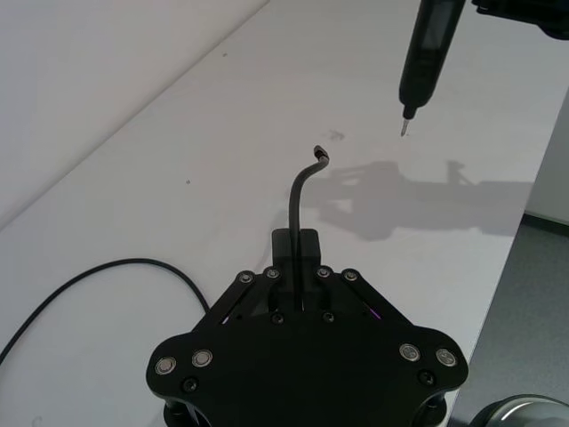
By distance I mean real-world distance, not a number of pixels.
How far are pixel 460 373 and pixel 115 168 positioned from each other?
19.41 inches

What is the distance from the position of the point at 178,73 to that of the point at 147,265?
0.388m

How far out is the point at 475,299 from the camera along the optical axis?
325 millimetres

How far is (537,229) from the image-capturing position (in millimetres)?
1196

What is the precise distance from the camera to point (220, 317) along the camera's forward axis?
0.420 feet

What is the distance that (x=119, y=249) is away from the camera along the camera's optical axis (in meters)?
0.411

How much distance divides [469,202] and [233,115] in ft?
1.122

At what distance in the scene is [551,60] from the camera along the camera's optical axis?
1.714ft

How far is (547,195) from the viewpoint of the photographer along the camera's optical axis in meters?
1.048

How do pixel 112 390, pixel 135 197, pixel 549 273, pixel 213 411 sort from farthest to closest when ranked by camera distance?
pixel 549 273 > pixel 135 197 > pixel 112 390 > pixel 213 411

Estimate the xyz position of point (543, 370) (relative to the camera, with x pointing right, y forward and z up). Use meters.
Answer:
(0.696, 0.927, -0.416)

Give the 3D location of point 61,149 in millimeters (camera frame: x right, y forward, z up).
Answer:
(-304, 475, 91)

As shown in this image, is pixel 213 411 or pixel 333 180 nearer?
pixel 213 411

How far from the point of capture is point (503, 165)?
16.24 inches

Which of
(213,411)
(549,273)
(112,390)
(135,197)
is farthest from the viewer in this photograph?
(549,273)

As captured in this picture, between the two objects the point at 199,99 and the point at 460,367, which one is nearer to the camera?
the point at 460,367

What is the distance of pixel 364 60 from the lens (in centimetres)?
56.3

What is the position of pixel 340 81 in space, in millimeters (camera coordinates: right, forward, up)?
(88, 535, 205)

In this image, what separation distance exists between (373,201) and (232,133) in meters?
0.226

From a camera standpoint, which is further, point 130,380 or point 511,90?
point 511,90

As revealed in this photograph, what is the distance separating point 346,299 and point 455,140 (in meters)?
0.382

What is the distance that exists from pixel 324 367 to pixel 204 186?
0.375 metres

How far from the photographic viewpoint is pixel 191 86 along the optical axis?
58.4cm
